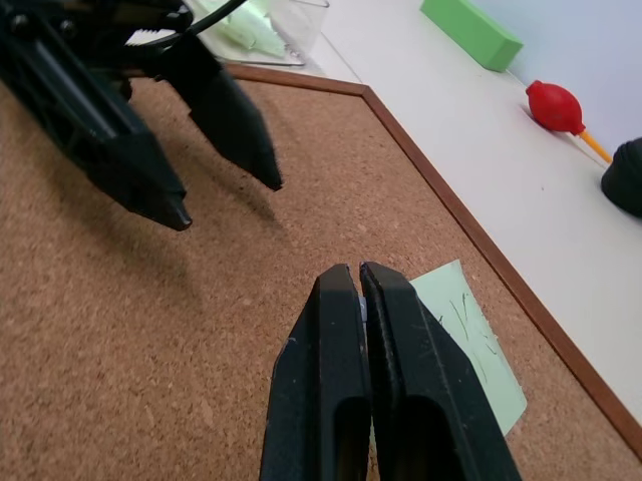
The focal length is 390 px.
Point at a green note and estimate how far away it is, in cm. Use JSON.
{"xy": [444, 293], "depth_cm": 21.1}
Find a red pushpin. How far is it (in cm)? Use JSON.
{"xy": [556, 109], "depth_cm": 49.4}
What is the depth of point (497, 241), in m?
0.29
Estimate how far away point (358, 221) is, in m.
0.22
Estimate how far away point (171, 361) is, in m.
0.13
